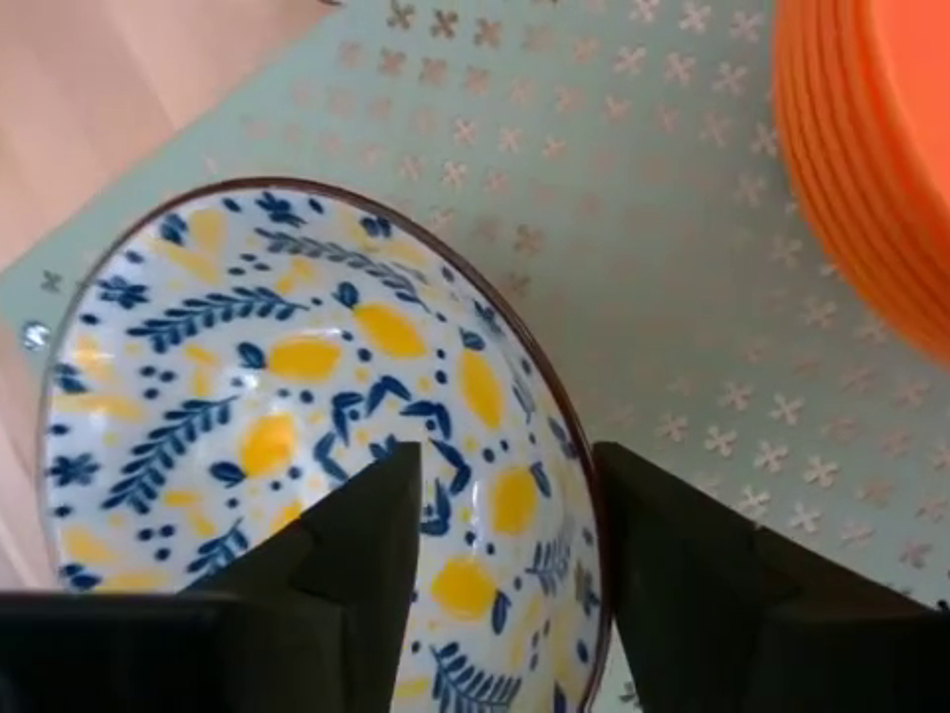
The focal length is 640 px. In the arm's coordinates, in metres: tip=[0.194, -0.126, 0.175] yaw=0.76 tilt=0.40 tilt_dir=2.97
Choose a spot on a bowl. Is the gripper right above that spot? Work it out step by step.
Bowl: pixel (266, 397)
Going straight down, the gripper lands at: (542, 433)
Error right in the picture: about -0.061 m
Error up in the picture: about 0.010 m
Picture right, in the arm's axes = (cos(yaw), sin(yaw)) = (cos(0.76), sin(0.76)) = (0.725, 0.689)
Picture up, in the arm's axes = (-sin(yaw), cos(yaw)) = (-0.689, 0.725)
Move = error right * picture right + error up * picture up = -0.061 * (0.725, 0.689) + 0.010 * (-0.689, 0.725) = (-0.051, -0.035) m
New position = tip + move = (0.194, -0.126) + (-0.051, -0.035) = (0.143, -0.161) m
Length of the move = sqrt((-0.051)^2 + (-0.035)^2) = 0.062 m
Lined up (within 0.02 m)? 0.062 >= 0.02, so no
